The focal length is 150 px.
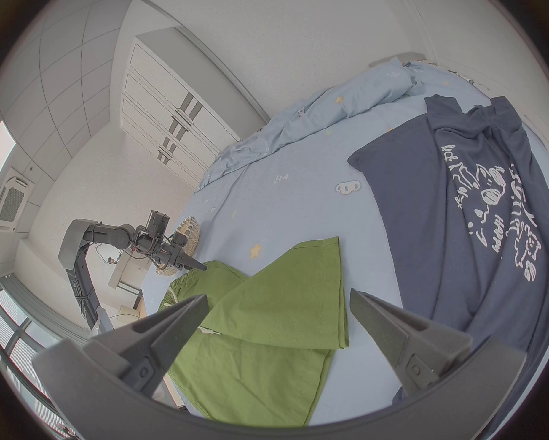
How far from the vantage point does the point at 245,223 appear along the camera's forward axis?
441 mm

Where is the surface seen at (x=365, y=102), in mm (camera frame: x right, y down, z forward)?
(297, -382, 380)

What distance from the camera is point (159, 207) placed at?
221.4cm

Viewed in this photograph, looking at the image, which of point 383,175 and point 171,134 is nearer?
point 383,175

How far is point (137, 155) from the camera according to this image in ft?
5.83

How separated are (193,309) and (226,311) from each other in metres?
0.20

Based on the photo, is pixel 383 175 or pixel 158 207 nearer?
pixel 383 175

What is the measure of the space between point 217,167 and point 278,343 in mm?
1055

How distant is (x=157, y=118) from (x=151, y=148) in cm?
69.6

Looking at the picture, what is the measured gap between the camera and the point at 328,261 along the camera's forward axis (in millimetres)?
216

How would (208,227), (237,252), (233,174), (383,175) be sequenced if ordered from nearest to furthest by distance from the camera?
(383,175)
(237,252)
(208,227)
(233,174)

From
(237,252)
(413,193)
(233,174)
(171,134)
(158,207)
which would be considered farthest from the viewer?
(158,207)

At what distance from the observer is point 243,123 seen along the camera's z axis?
1344 millimetres

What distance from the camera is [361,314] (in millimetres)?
74

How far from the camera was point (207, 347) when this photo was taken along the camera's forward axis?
24.3cm

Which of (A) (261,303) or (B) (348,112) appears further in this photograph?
(B) (348,112)

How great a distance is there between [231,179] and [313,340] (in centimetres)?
78.0

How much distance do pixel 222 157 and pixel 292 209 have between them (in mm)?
847

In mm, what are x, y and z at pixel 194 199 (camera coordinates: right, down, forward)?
(-645, -164, 1153)

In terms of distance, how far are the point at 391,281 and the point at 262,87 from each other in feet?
5.92

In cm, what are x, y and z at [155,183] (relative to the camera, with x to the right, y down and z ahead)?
(-194.4, -59.1, 207.6)

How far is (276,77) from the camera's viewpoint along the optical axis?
113.2cm

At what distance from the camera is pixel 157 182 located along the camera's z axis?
6.891 feet
